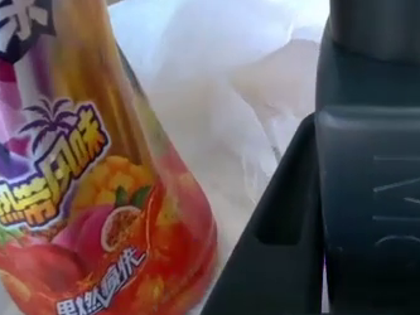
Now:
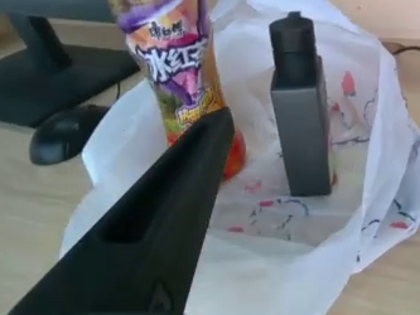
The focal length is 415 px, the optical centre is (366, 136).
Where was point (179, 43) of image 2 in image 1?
out of view
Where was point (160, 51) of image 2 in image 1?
out of view
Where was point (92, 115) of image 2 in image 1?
out of view
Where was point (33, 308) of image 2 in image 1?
on the gripper
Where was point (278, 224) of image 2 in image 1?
out of view
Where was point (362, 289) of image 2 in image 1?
out of view
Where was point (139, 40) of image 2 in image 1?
out of view
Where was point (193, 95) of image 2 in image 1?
out of view
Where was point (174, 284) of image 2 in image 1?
on the gripper
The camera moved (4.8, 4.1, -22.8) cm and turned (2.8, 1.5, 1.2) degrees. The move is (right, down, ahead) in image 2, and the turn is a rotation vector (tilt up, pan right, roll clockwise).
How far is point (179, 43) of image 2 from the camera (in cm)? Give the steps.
Same point in image 1: out of view, so can't triangulate
Depth by eye ≈ 26.5 cm
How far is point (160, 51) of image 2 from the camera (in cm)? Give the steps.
Same point in image 1: out of view, so can't triangulate
Depth by eye ≈ 26.3 cm
